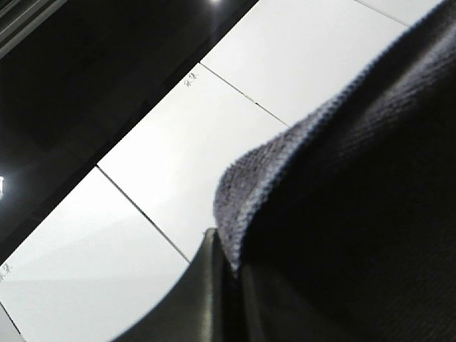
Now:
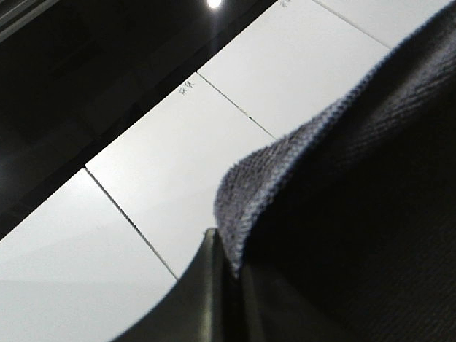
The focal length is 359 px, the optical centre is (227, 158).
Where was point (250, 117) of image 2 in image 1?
[257, 103]
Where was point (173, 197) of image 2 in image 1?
[185, 189]
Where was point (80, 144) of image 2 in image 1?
[94, 145]
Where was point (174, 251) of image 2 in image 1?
[190, 242]
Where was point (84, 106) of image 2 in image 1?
[95, 108]
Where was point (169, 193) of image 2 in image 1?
[181, 185]
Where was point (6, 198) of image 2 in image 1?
[27, 204]
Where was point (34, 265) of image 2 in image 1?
[55, 264]
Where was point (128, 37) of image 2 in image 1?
[132, 36]
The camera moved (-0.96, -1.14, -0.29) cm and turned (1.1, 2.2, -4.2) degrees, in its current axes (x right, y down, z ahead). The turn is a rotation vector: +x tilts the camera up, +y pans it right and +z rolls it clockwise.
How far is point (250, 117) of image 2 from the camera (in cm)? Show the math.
Match in image 1: (257, 103)
Lens distortion: small
With the camera's turn undone = (257, 103) rotated by (-1.1, -2.2, 4.2) degrees = (247, 112)
Parallax in y = 112 - 117 = -5 px, too small to triangulate
Estimated depth: about 95.0 cm
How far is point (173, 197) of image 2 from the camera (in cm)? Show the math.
Match in image 1: (185, 189)
Lens distortion: small
With the camera's turn undone = (185, 189) rotated by (-1.1, -2.2, 4.2) degrees = (168, 192)
Parallax in x = 168 - 173 = -5 px, too small to triangulate
Estimated depth: about 87.6 cm
